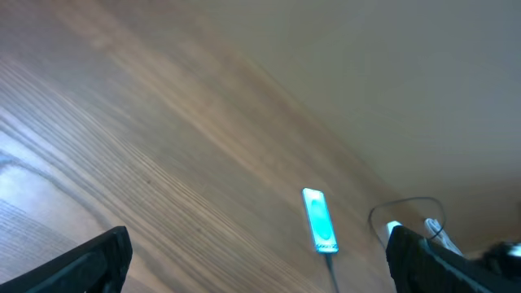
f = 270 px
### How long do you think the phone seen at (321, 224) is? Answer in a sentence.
Along its longest axis, the phone seen at (321, 224) measures 14.4 centimetres.

